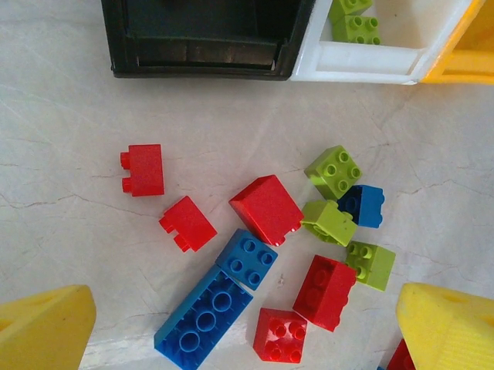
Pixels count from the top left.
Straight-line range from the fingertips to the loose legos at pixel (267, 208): 0.116 m.
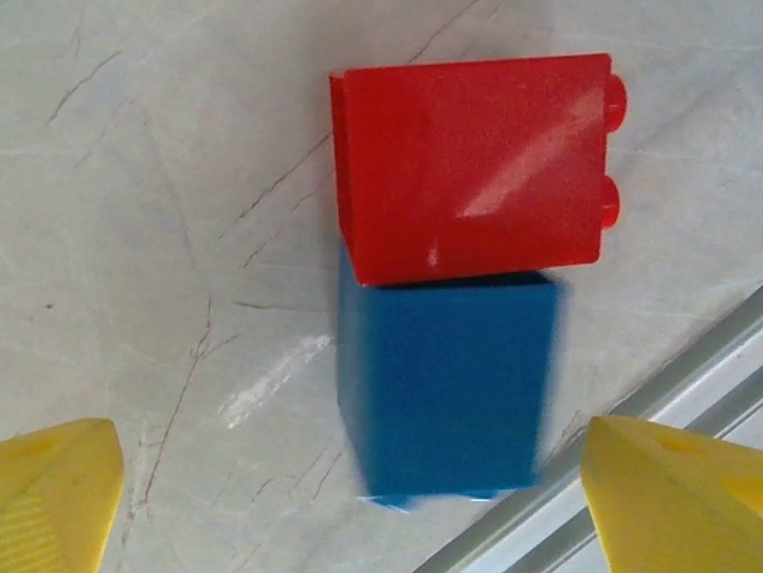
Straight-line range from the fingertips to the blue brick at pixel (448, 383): 0.020 m.
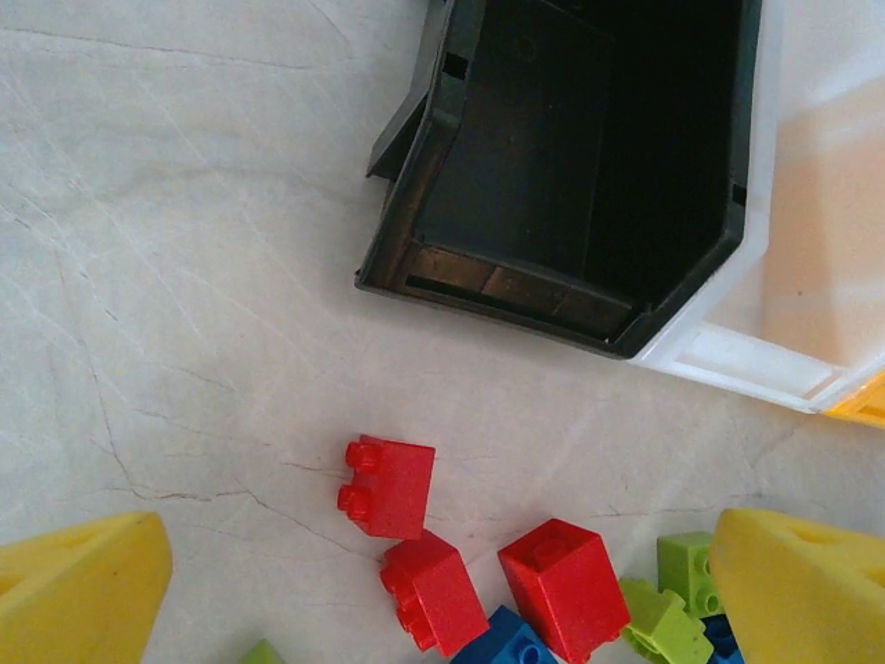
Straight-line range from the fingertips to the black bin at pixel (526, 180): 0.193 m.
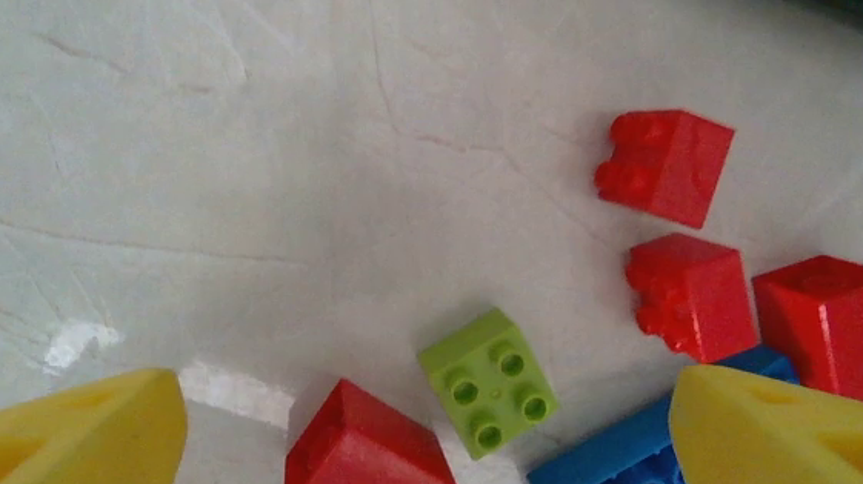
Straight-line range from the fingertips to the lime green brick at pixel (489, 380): 0.094 m.
